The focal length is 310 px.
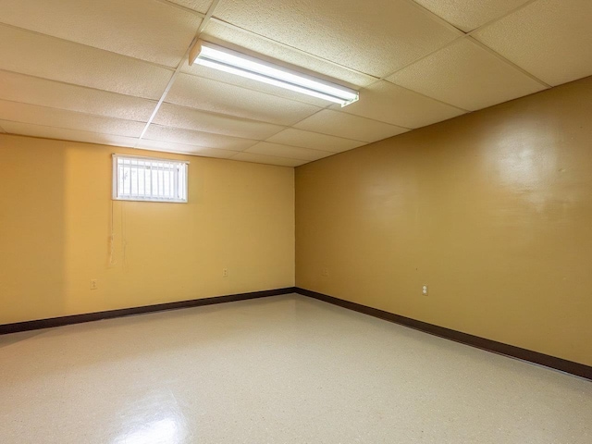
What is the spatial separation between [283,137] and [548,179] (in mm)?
2862

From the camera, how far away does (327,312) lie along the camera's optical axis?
464 centimetres

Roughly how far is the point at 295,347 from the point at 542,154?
2.99 m

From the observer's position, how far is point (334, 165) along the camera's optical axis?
516cm

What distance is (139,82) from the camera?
252 centimetres

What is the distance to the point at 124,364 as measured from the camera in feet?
9.43

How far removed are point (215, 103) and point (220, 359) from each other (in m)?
2.46

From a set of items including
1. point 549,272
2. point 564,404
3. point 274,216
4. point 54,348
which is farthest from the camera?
point 274,216

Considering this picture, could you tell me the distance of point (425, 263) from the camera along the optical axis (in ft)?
12.3

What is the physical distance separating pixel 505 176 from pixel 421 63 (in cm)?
156

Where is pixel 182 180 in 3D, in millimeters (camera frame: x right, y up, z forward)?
(-1805, 656, 4938)

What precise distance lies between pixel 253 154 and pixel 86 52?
9.91 ft

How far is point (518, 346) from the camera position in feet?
9.59

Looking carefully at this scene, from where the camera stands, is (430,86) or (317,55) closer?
(317,55)

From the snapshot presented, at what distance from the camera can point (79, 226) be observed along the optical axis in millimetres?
4211

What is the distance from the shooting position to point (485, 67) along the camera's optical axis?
2.33 meters

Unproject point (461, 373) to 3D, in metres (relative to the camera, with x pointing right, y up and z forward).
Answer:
(1.42, -1.30, 2.67)

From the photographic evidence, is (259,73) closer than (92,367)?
Yes

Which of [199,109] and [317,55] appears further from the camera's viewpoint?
[199,109]

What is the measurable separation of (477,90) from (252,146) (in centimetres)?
289

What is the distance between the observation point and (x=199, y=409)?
7.07 feet

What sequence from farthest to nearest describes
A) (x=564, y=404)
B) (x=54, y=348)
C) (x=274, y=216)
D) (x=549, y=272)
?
(x=274, y=216) > (x=54, y=348) > (x=549, y=272) > (x=564, y=404)

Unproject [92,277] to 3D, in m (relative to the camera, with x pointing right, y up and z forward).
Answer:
(-2.80, -0.76, 4.28)
